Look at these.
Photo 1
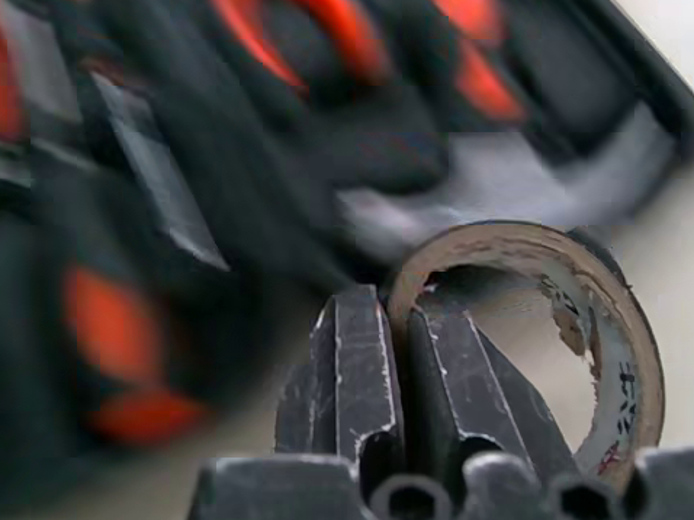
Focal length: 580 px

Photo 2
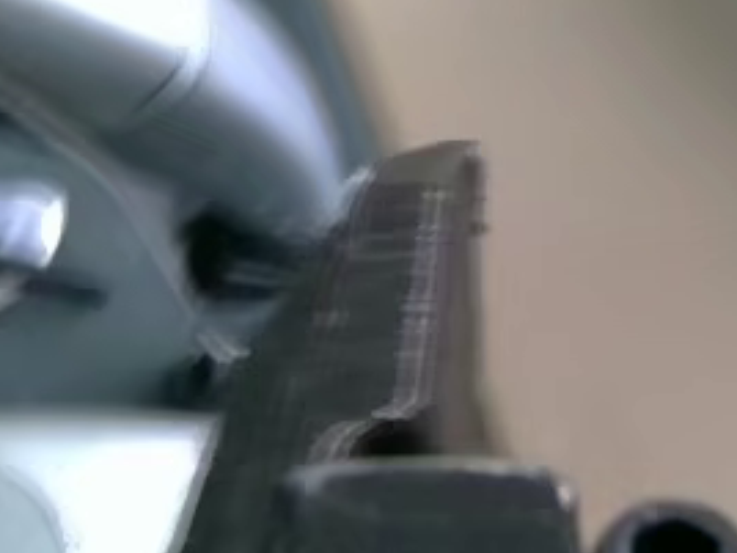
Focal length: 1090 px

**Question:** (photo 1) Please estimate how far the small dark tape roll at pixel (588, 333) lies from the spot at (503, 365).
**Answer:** 3.5 cm or so.

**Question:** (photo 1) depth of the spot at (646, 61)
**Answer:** The camera is 19.9 cm from the spot at (646, 61).

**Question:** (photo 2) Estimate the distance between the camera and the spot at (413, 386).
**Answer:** Depth: 6.6 cm.

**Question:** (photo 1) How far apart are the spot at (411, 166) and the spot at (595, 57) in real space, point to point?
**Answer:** ~8.3 cm

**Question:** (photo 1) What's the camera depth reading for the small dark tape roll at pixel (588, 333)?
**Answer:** Close to 10.5 cm.

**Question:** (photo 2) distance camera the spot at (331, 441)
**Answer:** The camera is 6.6 cm from the spot at (331, 441).

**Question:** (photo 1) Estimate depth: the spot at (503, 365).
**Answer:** 7.9 cm.

